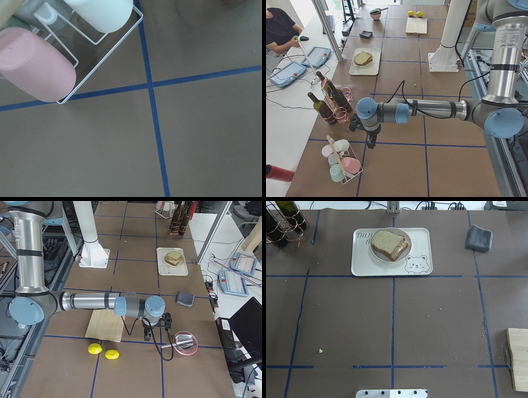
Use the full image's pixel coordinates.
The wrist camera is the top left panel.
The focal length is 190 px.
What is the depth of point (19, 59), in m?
0.205
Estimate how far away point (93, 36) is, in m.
0.360
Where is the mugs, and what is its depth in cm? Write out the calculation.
Position in the image: (34, 65)
Opposite edges: (18, 87), (48, 42)
Apparent size = sqrt((48 - 18)^2 + (87 - 42)^2) = 54 px
Real size ≈ 6.6 cm
Depth = focal length * real size / apparent size = 190 * 6.6 / 54 = 23.2 cm
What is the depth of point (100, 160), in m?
0.361
